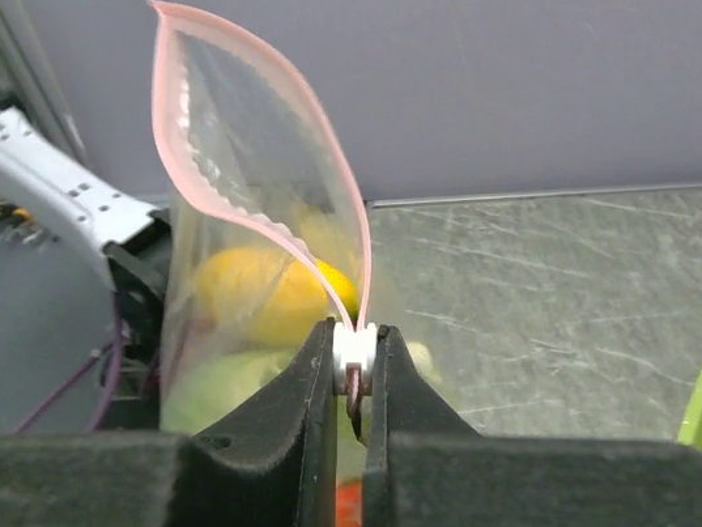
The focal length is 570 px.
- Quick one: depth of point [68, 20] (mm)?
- 654 millimeters
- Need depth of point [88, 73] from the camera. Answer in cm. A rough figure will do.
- 70 centimeters
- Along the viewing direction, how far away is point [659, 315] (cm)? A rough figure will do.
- 50 centimeters
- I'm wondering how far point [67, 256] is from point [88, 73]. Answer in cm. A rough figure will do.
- 22 centimeters
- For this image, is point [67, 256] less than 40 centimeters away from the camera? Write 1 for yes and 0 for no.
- 0
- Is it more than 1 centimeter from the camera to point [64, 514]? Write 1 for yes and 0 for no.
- 1
